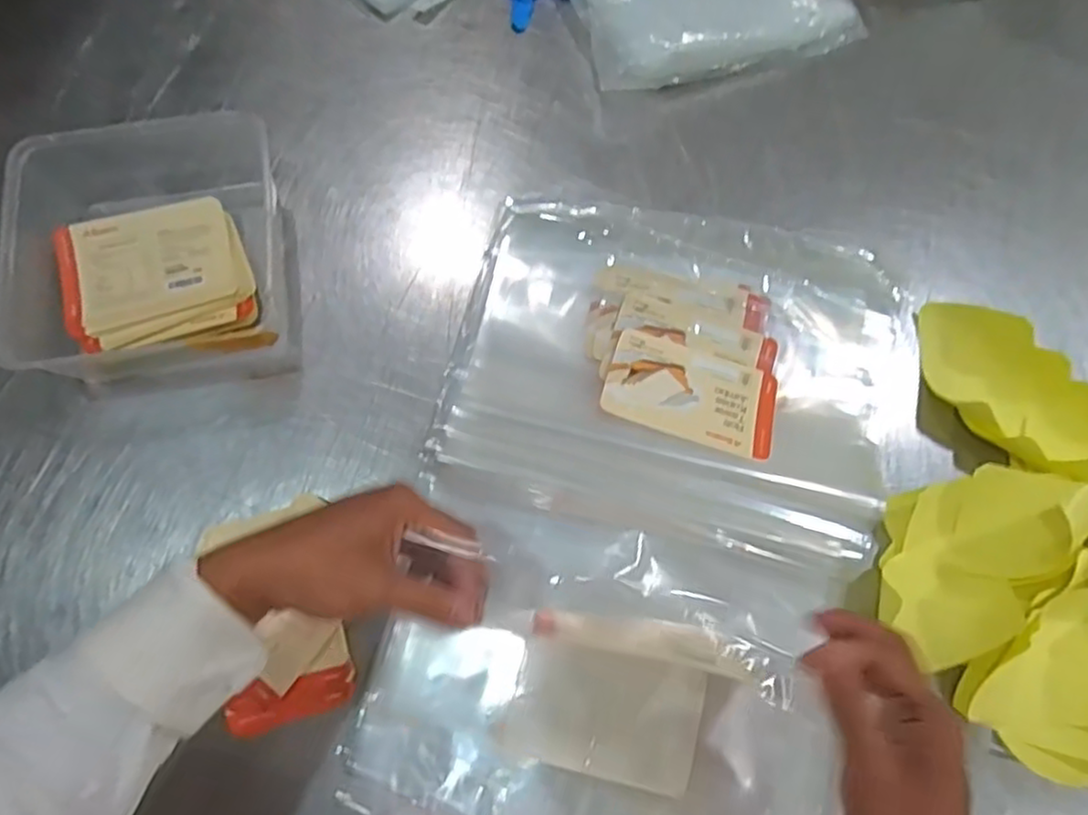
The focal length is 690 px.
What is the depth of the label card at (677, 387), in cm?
53.1
